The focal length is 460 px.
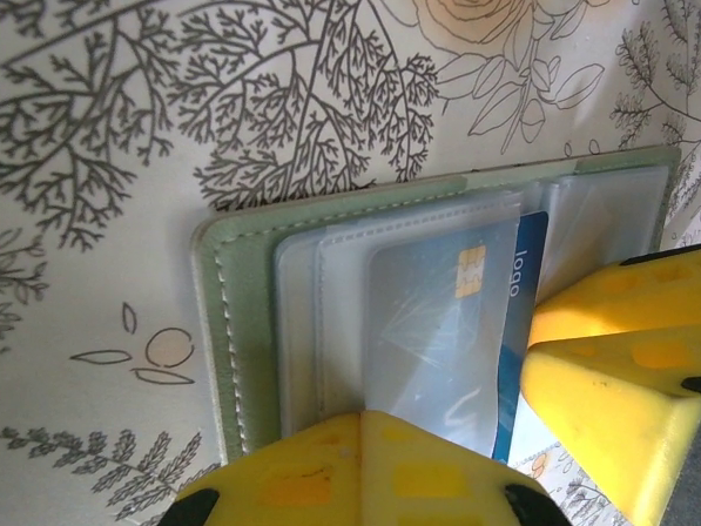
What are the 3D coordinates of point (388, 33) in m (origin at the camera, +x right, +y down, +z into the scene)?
(0.006, -0.039, 0.077)

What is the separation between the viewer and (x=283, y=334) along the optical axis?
81 millimetres

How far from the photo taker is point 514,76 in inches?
3.89

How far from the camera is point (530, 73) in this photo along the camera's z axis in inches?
3.98

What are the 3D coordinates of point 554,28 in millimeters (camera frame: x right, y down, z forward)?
(46, -52, 101)

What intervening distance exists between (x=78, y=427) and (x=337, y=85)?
0.220ft

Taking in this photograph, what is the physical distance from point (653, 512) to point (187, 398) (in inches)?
3.68

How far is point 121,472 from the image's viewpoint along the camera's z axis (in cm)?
7.5

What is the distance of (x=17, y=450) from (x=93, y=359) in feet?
0.053

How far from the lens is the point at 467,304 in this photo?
0.343 ft

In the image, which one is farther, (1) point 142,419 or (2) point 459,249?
(2) point 459,249

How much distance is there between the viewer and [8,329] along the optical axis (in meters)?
0.059

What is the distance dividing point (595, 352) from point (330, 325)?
2.39 inches

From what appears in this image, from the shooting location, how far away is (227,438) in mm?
83

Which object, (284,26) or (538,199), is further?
(538,199)

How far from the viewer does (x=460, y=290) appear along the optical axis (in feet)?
0.334

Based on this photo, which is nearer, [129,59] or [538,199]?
[129,59]

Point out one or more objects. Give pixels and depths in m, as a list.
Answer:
- holder [226, 338]: 0.077 m
